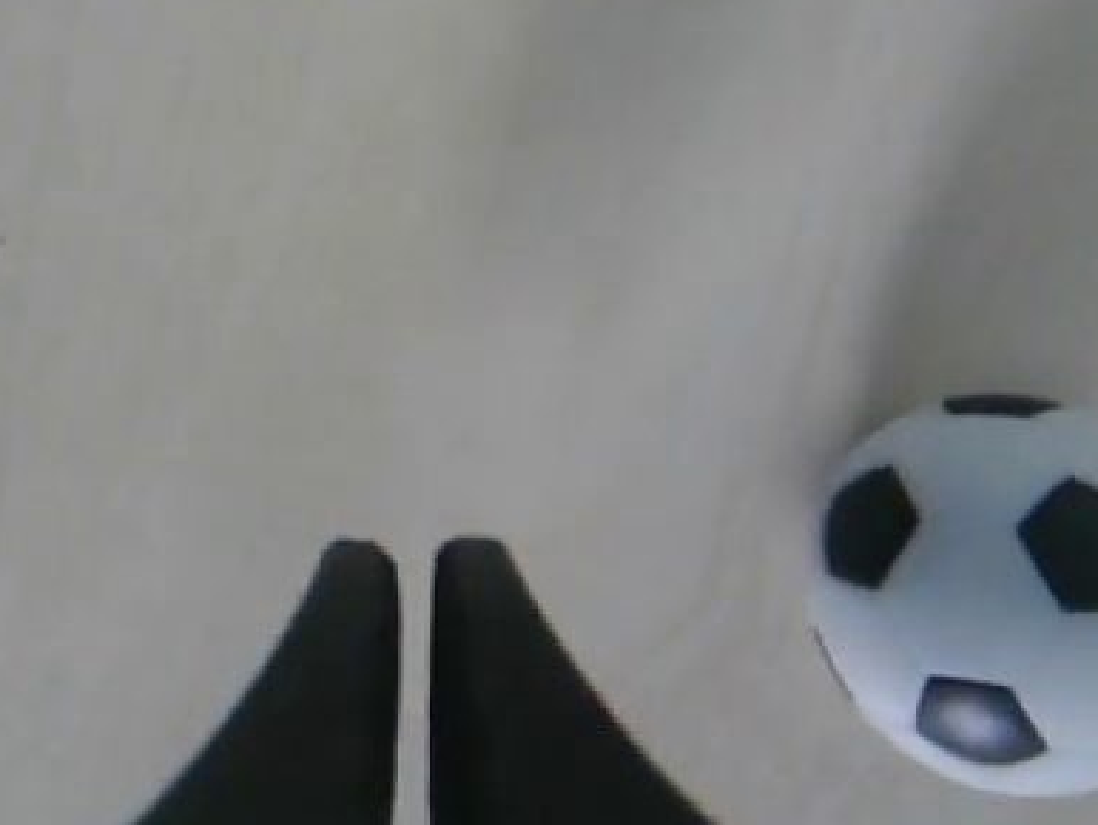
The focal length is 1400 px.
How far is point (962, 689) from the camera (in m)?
0.117
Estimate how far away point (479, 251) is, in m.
0.137
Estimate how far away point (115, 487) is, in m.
0.138
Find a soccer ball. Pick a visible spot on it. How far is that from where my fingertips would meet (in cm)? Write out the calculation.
Where the fingertips would meet: at (428, 640), depth ≈ 12.0 cm
Soccer ball: at (1016, 581), depth ≈ 11.5 cm
Forward = object depth - fingertip depth = 11.5 - 12.0 = -0.5 cm
Right of the fingertips ≈ 4.8 cm
Down from the fingertips ≈ -0.6 cm
Total distance = √(forward² + right² + down²) = √((-0.5)² + 4.8² + (-0.6)²) = 4.9 cm
